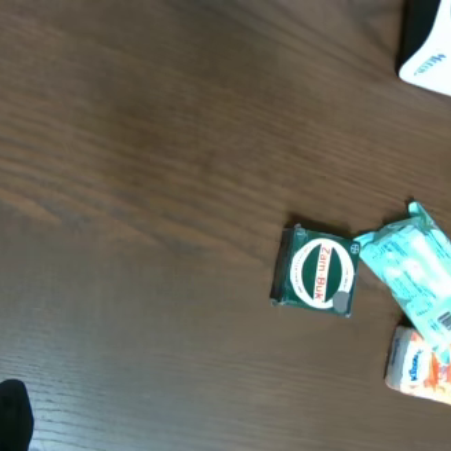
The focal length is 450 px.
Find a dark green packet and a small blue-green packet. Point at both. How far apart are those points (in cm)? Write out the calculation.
Dark green packet: pixel (315, 272), depth ≈ 35.8 cm
Small blue-green packet: pixel (444, 296), depth ≈ 37.4 cm
Gap in the image plane ≈ 11.3 cm
Depth gap = 37.4 - 35.8 = 1.6 cm
Total distance = √(gap in the image plane² + depth gap²) = √(11.3² + 1.6²) = 11.4 cm
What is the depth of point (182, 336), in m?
0.35
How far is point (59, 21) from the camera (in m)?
0.33
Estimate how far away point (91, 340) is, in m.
0.33
